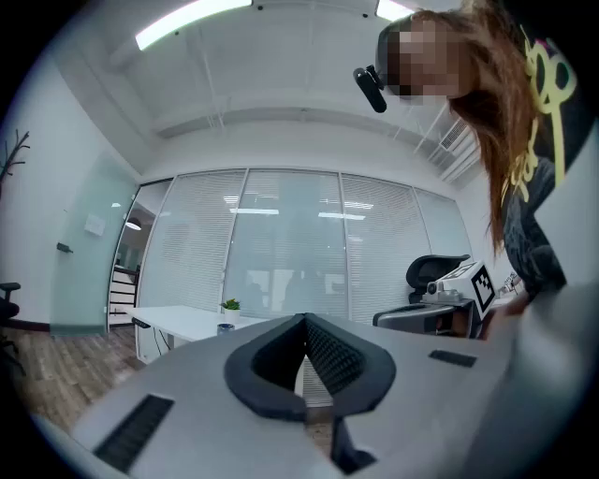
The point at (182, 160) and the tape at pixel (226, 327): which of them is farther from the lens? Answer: point at (182, 160)
